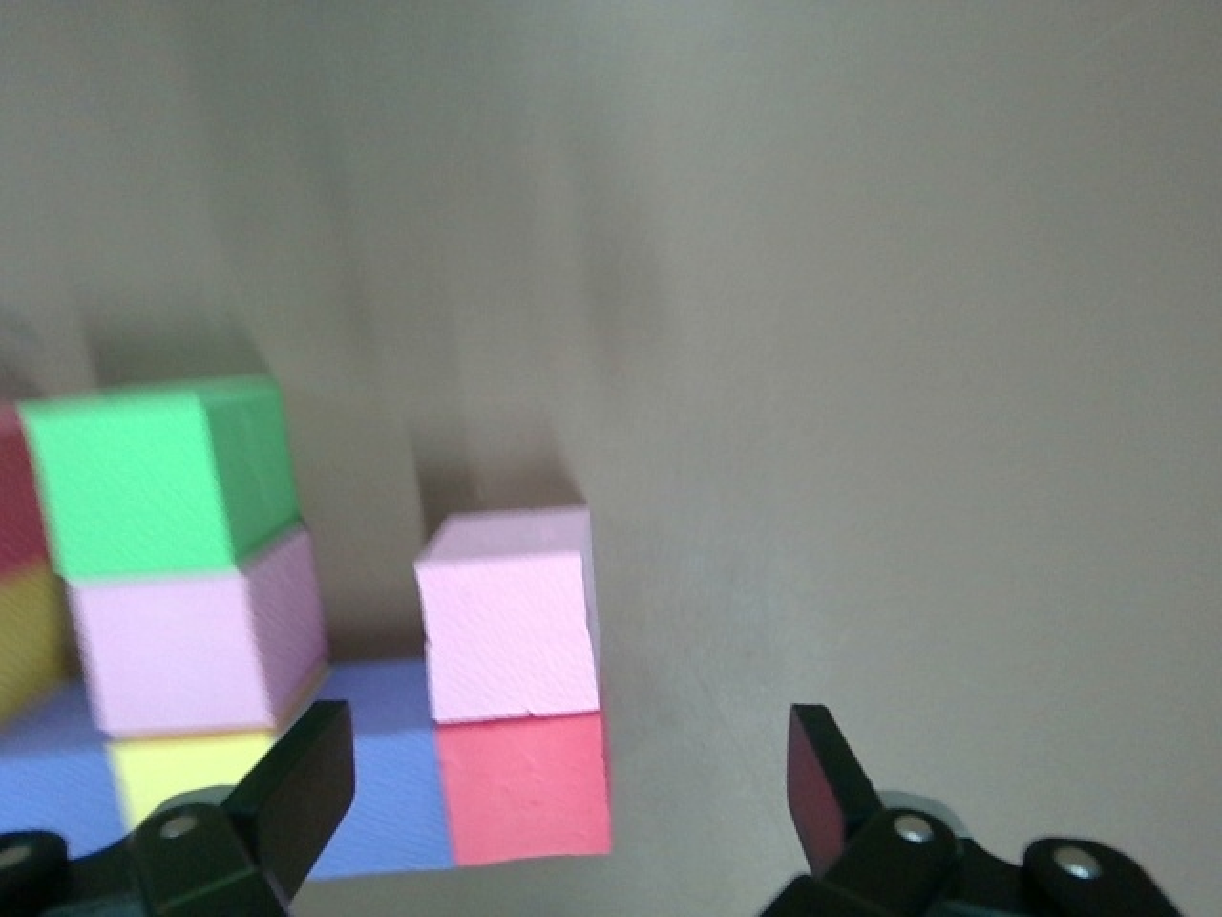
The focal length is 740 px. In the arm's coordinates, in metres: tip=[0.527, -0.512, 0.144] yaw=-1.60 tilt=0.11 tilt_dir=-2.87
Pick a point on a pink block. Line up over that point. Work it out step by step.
Pink block: at (506, 577)
Where the gripper would land: (577, 608)
Error right in the picture ~ -0.022 m
Error up in the picture ~ 0.010 m
Picture right, in the arm's axes = (cos(yaw), sin(yaw)) = (cos(-1.60), sin(-1.60)) = (-0.029, -1.000)
Picture up, in the arm's axes = (-sin(yaw), cos(yaw)) = (1.000, -0.029)
Move = error right * picture right + error up * picture up = -0.022 * (-0.029, -1.000) + 0.010 * (1.000, -0.029) = (0.011, 0.022) m
Target = tip + move = (0.527, -0.512) + (0.011, 0.022) = (0.538, -0.490) m
Length of the move = sqrt(0.011**2 + 0.022**2) = 0.025 m
Lined up before moving (within 0.02 m)? 0.025 >= 0.02, so no
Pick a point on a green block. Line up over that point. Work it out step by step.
Green block: at (163, 478)
Where the gripper would land: (577, 608)
Error right in the picture ~ -0.138 m
Error up in the picture ~ 0.043 m
Picture right, in the arm's axes = (cos(yaw), sin(yaw)) = (cos(-1.60), sin(-1.60)) = (-0.029, -1.000)
Picture up, in the arm's axes = (-sin(yaw), cos(yaw)) = (1.000, -0.029)
Move = error right * picture right + error up * picture up = -0.138 * (-0.029, -1.000) + 0.043 * (1.000, -0.029) = (0.047, 0.137) m
Target = tip + move = (0.527, -0.512) + (0.047, 0.137) = (0.574, -0.375) m
Length of the move = sqrt(0.047**2 + 0.137**2) = 0.145 m
Lined up before moving (within 0.02 m)? 0.145 >= 0.02, so no
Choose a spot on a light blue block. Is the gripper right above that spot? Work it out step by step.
Light blue block: at (392, 831)
Where the gripper would land: (577, 608)
Error right in the picture ~ -0.069 m
Error up in the picture ~ -0.089 m
Picture right, in the arm's axes = (cos(yaw), sin(yaw)) = (cos(-1.60), sin(-1.60)) = (-0.029, -1.000)
Picture up, in the arm's axes = (-sin(yaw), cos(yaw)) = (1.000, -0.029)
Move = error right * picture right + error up * picture up = -0.069 * (-0.029, -1.000) + (-0.089) * (1.000, -0.029) = (-0.087, 0.072) m
Target = tip + move = (0.527, -0.512) + (-0.087, 0.072) = (0.440, -0.440) m
Length of the move = sqrt((-0.087)**2 + 0.072**2) = 0.113 m
Lined up (within 0.02 m)? 0.113 >= 0.02, so no
